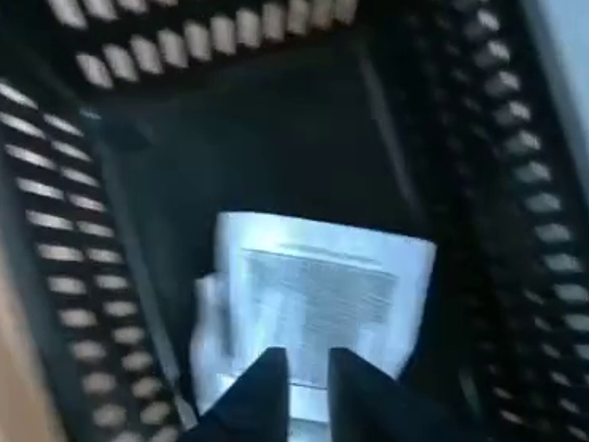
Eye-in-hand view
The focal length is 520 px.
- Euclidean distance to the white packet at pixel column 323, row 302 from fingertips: 3.5 cm
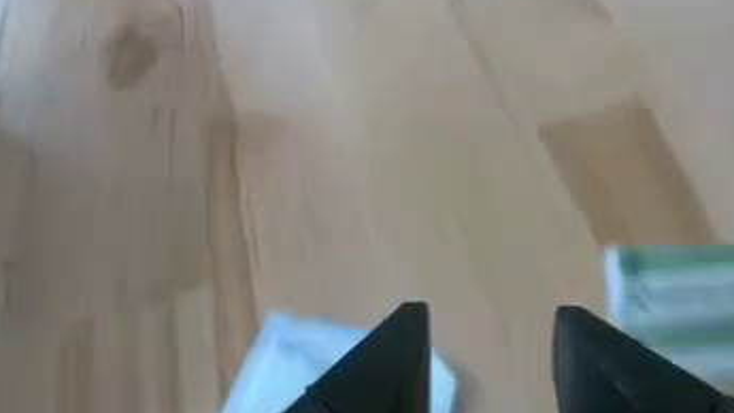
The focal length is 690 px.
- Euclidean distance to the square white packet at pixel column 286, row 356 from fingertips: 6.3 cm
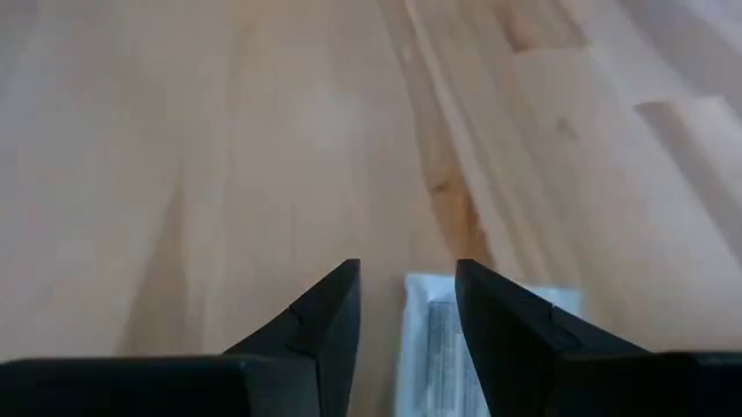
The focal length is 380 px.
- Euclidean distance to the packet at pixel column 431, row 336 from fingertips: 2.0 cm
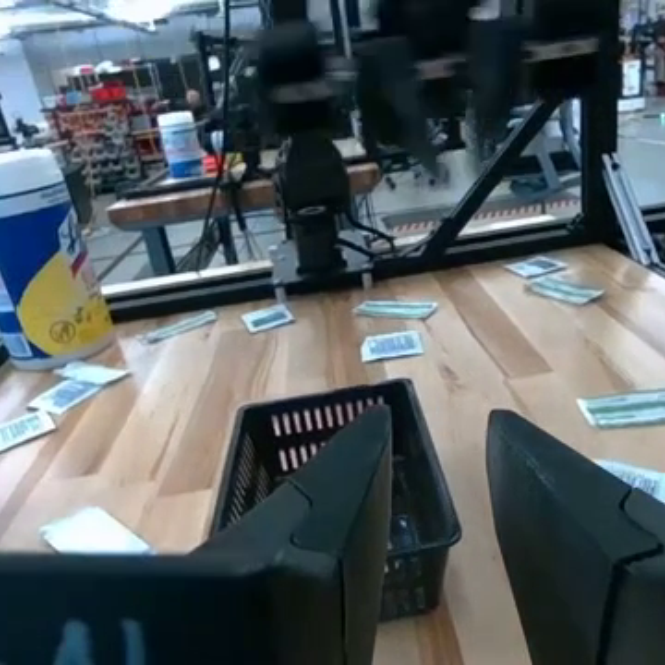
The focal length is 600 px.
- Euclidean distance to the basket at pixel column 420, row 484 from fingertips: 23.0 cm
